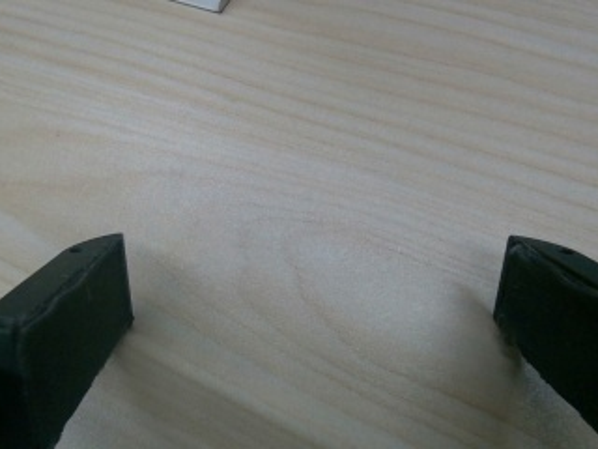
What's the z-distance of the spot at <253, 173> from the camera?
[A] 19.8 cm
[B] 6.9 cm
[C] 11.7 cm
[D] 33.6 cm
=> C
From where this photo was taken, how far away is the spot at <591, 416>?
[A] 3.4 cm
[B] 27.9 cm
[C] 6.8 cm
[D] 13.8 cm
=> C
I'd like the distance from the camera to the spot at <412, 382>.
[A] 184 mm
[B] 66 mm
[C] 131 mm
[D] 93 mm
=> D
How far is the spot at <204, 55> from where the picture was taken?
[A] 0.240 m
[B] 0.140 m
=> B
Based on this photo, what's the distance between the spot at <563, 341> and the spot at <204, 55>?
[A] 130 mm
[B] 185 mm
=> A
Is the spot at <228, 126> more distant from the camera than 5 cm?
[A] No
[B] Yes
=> B
